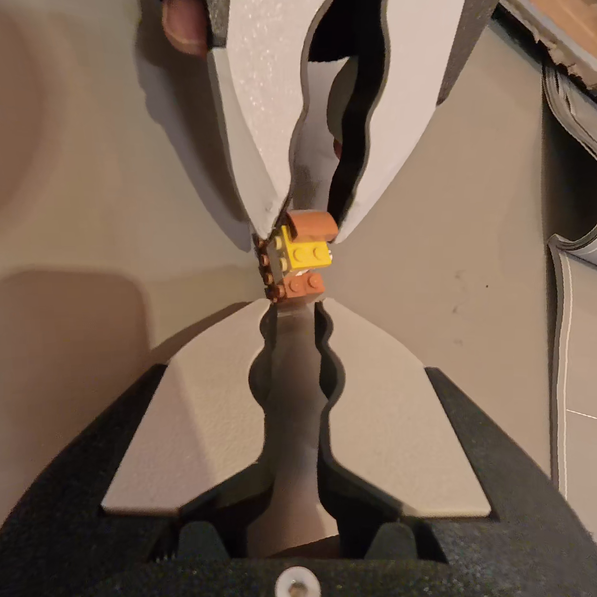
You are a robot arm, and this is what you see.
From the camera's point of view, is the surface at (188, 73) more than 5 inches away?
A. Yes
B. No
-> A
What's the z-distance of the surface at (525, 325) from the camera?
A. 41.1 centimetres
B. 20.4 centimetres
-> B
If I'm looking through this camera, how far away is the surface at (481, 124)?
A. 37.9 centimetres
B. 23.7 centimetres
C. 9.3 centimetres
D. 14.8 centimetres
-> B
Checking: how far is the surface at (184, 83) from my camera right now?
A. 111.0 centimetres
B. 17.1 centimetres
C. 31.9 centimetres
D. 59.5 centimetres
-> B
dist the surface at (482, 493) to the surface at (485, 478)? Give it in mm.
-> 4 millimetres
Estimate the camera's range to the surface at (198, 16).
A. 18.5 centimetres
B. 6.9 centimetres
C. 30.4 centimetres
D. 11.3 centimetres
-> D
